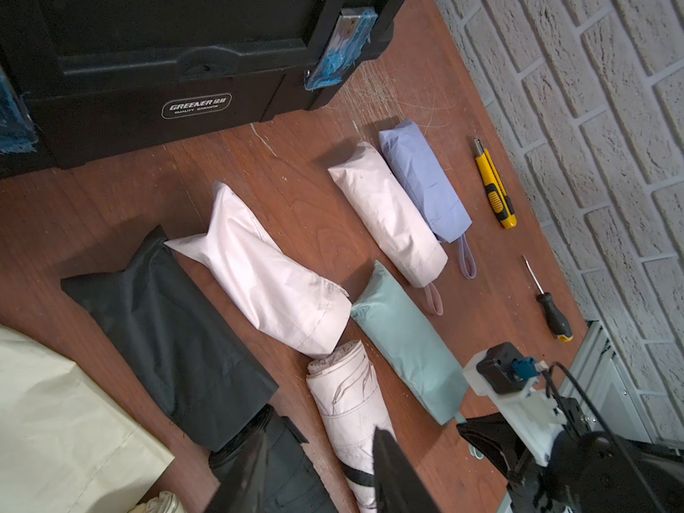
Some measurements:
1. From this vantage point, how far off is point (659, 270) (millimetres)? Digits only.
585
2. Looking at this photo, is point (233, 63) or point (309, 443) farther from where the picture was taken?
point (309, 443)
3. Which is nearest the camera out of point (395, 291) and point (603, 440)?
point (603, 440)
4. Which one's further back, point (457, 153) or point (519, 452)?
point (457, 153)
